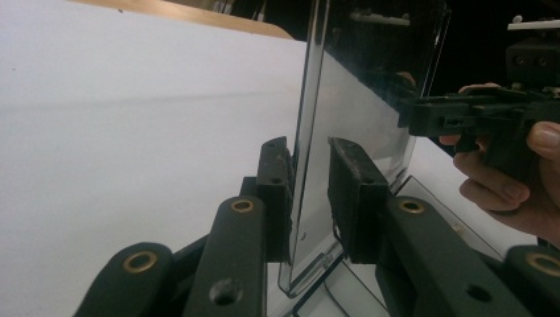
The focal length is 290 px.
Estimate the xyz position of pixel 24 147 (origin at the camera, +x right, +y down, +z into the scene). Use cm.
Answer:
(-13.0, -0.6, 14.5)

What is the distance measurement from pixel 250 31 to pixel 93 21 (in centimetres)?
27.6

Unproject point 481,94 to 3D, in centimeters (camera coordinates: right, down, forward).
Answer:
(17.3, -5.5, 24.4)

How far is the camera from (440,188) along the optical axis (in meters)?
0.37

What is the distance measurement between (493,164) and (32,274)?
30.5 cm

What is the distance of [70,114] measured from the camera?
0.17 metres

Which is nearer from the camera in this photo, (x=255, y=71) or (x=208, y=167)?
(x=208, y=167)

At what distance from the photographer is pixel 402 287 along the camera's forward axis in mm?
71

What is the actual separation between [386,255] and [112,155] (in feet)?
0.52

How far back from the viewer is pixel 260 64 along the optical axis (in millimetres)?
377

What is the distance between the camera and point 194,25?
1.184ft

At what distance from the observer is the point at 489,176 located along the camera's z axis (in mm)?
247

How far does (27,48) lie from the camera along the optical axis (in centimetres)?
19.5

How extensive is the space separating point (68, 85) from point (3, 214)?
103mm

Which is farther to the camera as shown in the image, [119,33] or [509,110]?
[119,33]

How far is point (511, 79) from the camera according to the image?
0.24 meters

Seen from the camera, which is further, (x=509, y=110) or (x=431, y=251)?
(x=509, y=110)

